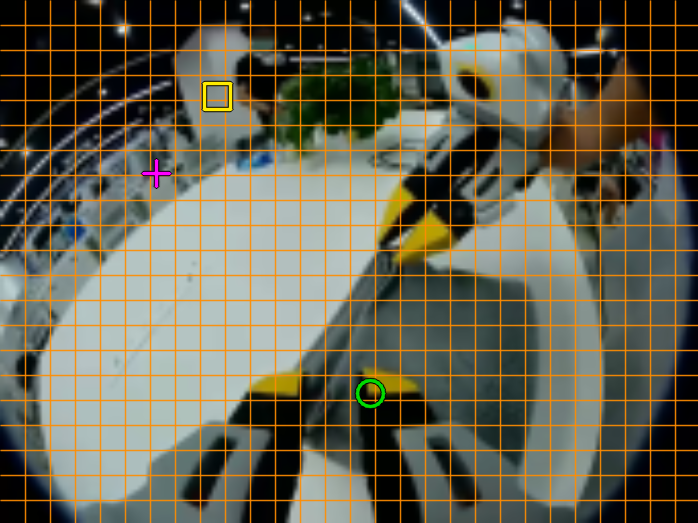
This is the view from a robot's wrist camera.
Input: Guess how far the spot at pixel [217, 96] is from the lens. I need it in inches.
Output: 93.0
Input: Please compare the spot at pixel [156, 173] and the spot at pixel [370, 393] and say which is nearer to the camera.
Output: spot at pixel [370, 393]
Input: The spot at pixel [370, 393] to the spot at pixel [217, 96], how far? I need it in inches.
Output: 154.6
